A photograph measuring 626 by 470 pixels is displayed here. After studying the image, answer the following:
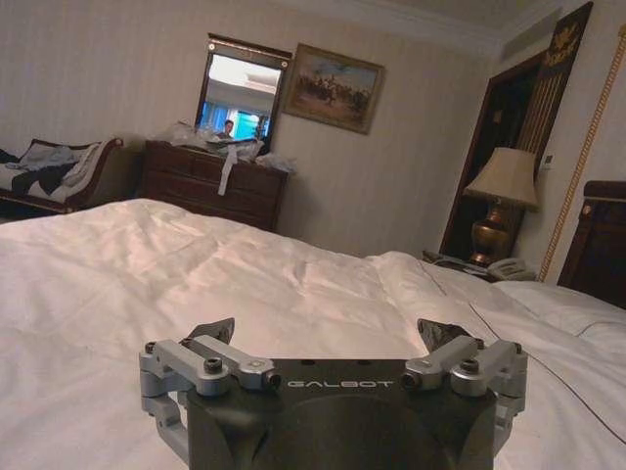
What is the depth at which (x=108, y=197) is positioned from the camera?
317.1 cm

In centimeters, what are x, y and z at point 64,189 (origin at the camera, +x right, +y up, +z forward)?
(-187.1, 36.9, 290.8)

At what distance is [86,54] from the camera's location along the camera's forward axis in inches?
135.93

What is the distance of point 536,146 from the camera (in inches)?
97.47

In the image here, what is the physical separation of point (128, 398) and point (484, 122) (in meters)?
3.697

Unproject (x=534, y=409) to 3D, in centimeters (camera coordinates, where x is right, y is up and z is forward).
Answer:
(32.0, -24.4, 53.7)

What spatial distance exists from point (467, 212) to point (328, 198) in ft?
4.211

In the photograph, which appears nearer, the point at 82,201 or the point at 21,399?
the point at 21,399

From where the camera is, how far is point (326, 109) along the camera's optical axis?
11.620ft

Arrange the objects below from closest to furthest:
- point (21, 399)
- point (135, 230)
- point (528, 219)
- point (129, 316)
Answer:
1. point (21, 399)
2. point (129, 316)
3. point (135, 230)
4. point (528, 219)

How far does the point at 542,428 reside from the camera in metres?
0.499

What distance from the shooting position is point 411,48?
11.371ft

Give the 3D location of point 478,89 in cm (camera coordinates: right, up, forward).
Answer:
(158.1, 137.6, 353.4)

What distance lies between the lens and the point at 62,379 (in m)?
0.453

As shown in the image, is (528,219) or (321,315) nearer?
(321,315)

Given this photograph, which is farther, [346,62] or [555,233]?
[346,62]

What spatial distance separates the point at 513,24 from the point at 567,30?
950mm

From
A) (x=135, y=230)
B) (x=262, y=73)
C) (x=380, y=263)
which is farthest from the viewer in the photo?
(x=262, y=73)

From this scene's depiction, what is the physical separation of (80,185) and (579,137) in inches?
131.75

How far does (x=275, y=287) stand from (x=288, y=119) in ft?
9.366

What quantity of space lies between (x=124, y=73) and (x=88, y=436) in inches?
150.65

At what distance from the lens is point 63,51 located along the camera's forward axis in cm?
344.8

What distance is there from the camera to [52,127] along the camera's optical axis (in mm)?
3557
